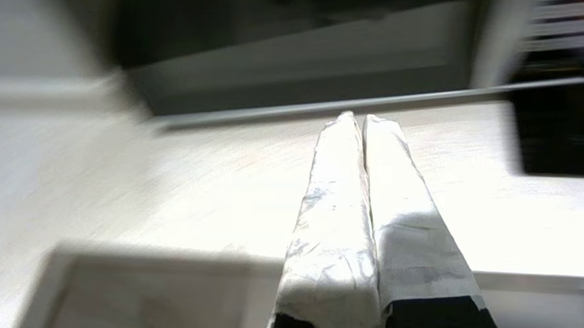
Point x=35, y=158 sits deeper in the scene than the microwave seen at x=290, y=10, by 6.3 inches.
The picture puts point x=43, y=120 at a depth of 22.7 inches.
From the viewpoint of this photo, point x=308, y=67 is 17.2 inches away.
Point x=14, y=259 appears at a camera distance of 18.8 inches.
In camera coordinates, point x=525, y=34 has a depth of 15.3 inches.
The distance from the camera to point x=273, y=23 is 15.6 inches.
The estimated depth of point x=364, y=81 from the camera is 17.8 inches.
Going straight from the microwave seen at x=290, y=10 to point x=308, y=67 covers 2.7 inches.
